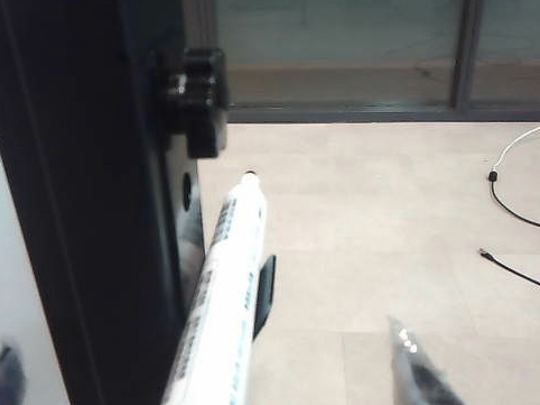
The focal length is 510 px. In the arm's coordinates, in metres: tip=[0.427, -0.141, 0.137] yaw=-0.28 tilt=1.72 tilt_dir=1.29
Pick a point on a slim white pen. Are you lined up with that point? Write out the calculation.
Slim white pen: pixel (219, 319)
Going straight down, the gripper lands at: (206, 366)
Offset right in the picture ≈ 0.001 m
Offset up in the picture ≈ 0.013 m
Picture right, in the arm's axes = (cos(yaw), sin(yaw)) = (cos(-0.28), sin(-0.28)) = (0.961, -0.276)
Picture up, in the arm's axes = (-sin(yaw), cos(yaw)) = (0.276, 0.961)
Move = offset right × picture right + offset up × picture up = 0.001 × (0.961, -0.276) + 0.013 × (0.276, 0.961) = (0.005, 0.012) m
New position = tip + move = (0.427, -0.141) + (0.005, 0.012) = (0.432, -0.129) m
Length of the move = √(0.005² + 0.012²) = 0.013 m
Lined up (within 0.02 m)? 0.013 < 0.02, so yes
